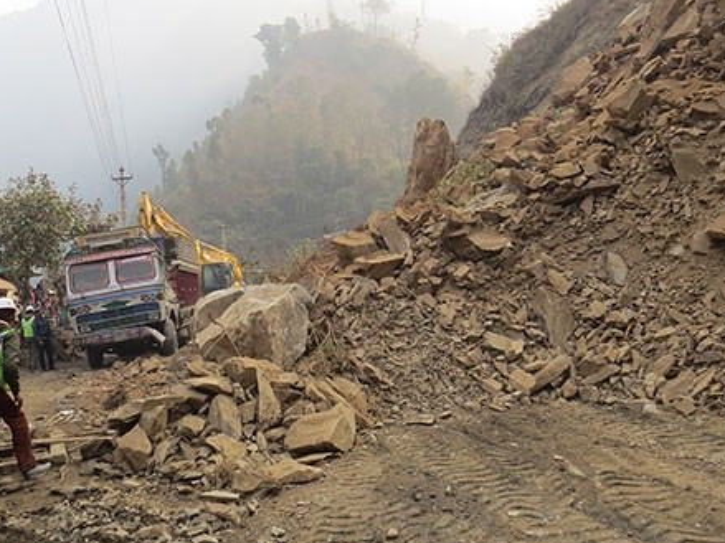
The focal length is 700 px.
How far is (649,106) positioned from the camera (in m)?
8.42

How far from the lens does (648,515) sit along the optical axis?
12.7 feet

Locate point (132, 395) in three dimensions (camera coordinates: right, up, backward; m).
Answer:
(-2.43, -1.31, -7.31)

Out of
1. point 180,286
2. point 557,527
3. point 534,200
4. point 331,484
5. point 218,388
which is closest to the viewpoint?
point 557,527

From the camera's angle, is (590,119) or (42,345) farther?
(42,345)

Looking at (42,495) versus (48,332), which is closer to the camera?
(42,495)

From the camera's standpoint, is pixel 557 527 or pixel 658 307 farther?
pixel 658 307

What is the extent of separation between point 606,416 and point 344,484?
245 cm

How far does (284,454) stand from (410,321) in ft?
8.89

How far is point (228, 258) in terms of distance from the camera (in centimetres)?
2411

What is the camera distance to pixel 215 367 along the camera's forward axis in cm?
637

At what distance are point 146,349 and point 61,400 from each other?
4.88 meters

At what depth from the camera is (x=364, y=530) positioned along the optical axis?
12.9 ft

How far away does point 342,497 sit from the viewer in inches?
174

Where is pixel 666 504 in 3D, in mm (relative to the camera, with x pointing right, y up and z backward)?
(1679, -1291, -4023)

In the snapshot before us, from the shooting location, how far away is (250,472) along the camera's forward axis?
4.66 m

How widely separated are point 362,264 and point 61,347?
1035 centimetres

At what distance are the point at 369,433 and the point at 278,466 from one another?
3.81 ft

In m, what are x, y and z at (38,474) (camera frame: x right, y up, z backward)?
(-2.48, -1.55, -5.24)

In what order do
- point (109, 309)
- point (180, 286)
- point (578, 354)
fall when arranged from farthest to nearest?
point (180, 286)
point (109, 309)
point (578, 354)

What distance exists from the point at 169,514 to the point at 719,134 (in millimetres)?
6728

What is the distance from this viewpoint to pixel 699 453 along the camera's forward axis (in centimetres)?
493

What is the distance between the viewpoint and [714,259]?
694cm
